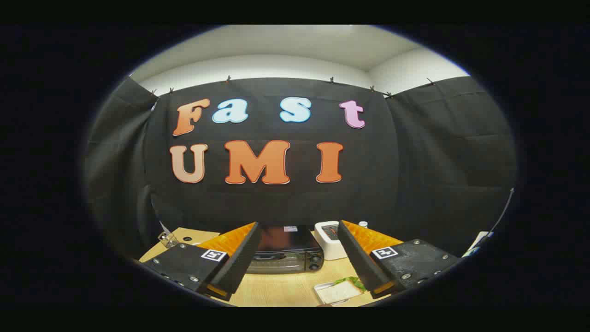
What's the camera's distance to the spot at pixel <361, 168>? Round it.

34 inches.

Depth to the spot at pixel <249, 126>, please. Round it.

30 inches.

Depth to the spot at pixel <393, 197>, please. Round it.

35 inches.

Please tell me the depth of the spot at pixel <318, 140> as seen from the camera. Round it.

32 inches.

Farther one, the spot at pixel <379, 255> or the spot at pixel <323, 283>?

The spot at pixel <323, 283>.

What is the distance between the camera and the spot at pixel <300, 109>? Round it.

32 inches.

